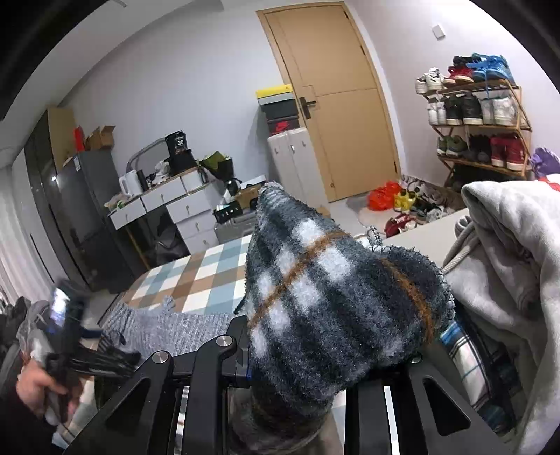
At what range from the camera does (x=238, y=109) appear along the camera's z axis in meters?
1.51

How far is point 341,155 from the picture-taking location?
1.76m

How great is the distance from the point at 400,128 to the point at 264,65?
1350mm

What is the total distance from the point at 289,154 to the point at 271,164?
1.591 ft

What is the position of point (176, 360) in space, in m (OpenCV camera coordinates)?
(-0.042, 0.045, 0.066)

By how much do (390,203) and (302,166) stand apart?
0.70 metres

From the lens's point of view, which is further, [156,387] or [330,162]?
[330,162]

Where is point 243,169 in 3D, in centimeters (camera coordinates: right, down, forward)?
(-37.5, -63.5, 174.9)

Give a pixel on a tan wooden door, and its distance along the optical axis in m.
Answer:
(333, 104), 1.549 m

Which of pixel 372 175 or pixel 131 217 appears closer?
pixel 131 217

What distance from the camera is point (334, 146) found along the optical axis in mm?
1724

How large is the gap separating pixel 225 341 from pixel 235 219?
122.2 centimetres

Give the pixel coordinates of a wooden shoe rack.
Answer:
(482, 126)

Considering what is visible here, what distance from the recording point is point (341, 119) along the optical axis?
5.294ft

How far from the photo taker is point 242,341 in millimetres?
80

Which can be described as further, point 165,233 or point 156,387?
point 165,233

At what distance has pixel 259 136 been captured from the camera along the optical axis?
163.0 cm

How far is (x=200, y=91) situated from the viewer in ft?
4.56

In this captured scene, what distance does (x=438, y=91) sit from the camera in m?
0.74
